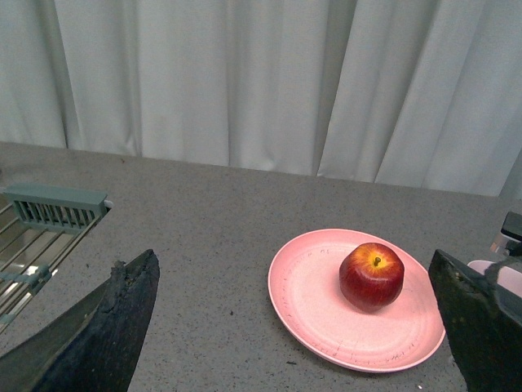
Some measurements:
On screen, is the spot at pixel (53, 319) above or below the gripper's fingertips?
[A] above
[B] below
[B] below
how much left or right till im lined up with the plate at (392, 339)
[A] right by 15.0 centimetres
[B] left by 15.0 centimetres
[A] right by 15.0 centimetres
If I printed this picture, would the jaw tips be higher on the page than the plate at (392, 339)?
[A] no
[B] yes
[B] yes
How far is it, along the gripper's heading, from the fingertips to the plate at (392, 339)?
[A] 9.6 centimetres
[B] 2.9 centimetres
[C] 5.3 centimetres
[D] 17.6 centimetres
[D] 17.6 centimetres
